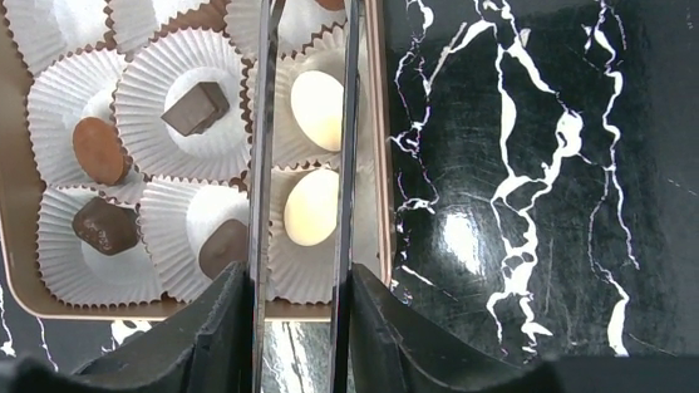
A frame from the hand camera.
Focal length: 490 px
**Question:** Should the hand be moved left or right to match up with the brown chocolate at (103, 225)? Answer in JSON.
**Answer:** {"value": "left"}

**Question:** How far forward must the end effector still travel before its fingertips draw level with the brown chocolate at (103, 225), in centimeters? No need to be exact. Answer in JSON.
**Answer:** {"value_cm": 8}

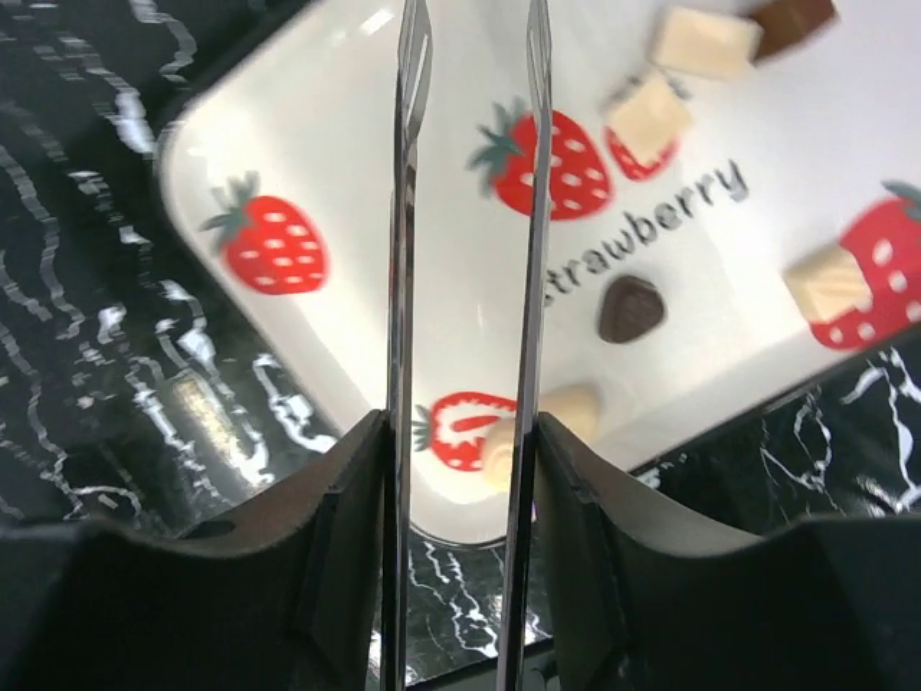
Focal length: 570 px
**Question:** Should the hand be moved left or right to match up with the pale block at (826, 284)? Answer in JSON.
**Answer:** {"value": "right"}

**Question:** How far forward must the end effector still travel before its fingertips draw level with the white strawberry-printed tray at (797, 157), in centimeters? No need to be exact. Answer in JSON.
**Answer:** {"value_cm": 14}

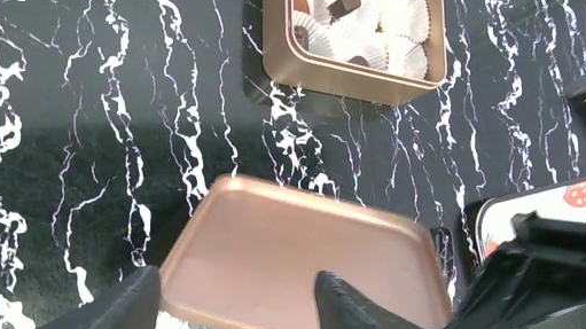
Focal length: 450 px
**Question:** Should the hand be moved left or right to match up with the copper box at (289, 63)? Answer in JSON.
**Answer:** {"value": "right"}

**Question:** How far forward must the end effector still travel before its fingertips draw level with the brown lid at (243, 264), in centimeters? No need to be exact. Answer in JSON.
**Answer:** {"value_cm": 9}

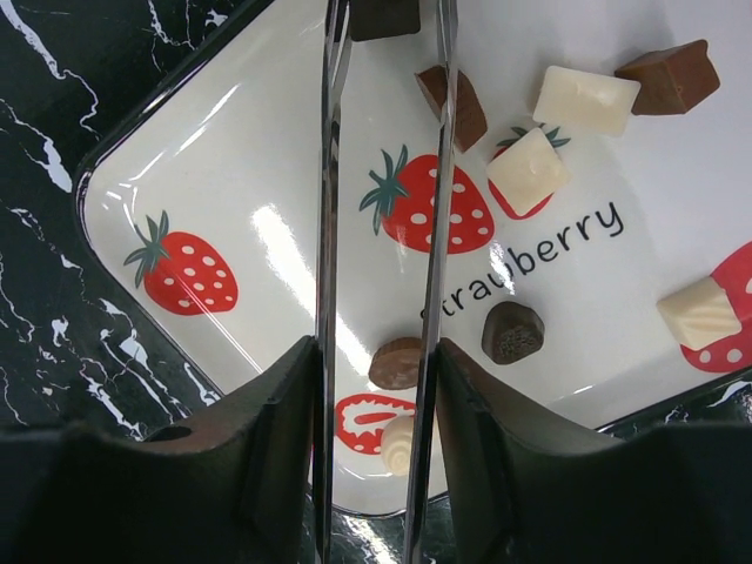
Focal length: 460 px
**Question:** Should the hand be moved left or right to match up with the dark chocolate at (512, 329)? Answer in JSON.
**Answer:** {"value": "right"}

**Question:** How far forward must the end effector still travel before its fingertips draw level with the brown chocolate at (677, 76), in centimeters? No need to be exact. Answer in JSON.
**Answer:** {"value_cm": 7}

